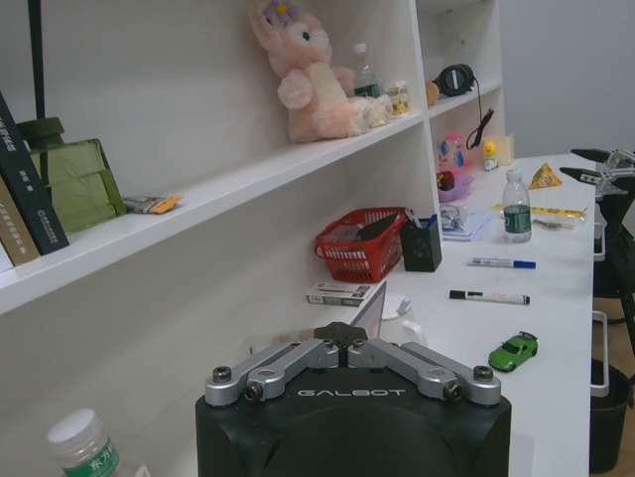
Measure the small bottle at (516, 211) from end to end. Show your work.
Physical size ≈ 17.5 cm
Opposite edges: (514, 169), (518, 241)
Size in pixels = √((518 − 514)² + (241 − 169)²) = 72 px
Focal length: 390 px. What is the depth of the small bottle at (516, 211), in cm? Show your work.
Distance from the camera = focal length × physical size / size in pixels = 390 × 17.5 / 72 = 94.8 cm
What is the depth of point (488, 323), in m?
0.68
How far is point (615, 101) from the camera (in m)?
1.79
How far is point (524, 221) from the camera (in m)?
0.93
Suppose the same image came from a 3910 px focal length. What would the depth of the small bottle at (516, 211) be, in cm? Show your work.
Distance from the camera = focal length × physical size / size in pixels = 3910 × 17.5 / 72 = 950.3 cm
